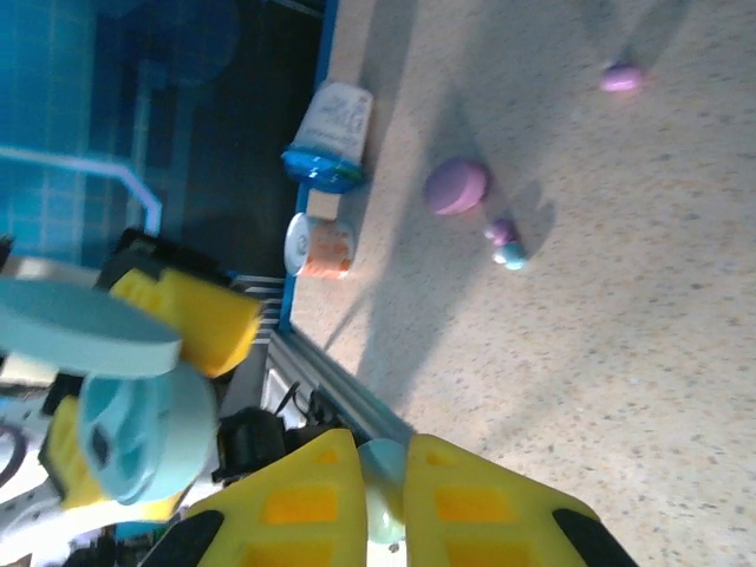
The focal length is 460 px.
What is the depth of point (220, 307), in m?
0.152
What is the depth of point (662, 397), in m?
0.249
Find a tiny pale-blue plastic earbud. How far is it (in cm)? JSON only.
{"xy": [380, 493], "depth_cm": 8.7}
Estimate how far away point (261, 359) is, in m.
0.821
